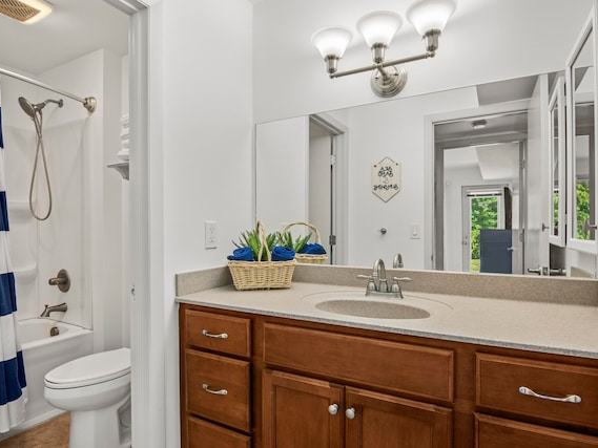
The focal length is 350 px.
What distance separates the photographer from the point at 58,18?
2.11m

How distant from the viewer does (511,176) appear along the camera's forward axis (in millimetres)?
1448

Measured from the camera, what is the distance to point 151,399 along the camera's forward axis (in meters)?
1.40

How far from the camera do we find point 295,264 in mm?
1769

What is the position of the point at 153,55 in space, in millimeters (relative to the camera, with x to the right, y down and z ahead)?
(-579, -675, 1401)

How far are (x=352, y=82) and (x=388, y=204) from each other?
631mm

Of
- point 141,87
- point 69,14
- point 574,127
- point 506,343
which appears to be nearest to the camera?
point 506,343

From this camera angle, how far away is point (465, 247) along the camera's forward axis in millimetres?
1533

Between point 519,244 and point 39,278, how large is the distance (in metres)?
3.25

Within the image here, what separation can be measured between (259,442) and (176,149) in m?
1.19

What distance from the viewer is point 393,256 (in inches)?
66.1

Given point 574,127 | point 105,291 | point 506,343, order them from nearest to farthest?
point 506,343 < point 574,127 < point 105,291

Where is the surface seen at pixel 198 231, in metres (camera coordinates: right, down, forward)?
(-0.46, 0.03, 1.62)

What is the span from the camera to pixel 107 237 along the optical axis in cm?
256

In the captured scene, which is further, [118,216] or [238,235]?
[118,216]

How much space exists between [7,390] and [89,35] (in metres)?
2.18

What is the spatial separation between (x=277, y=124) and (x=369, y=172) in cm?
59

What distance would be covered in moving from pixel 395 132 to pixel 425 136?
134mm

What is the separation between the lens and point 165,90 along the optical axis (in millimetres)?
1457

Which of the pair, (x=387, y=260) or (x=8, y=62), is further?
(x=8, y=62)

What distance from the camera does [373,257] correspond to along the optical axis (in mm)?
1725

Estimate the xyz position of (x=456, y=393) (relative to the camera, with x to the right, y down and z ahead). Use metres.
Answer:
(0.43, 0.46, 0.96)

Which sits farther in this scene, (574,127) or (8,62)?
(8,62)
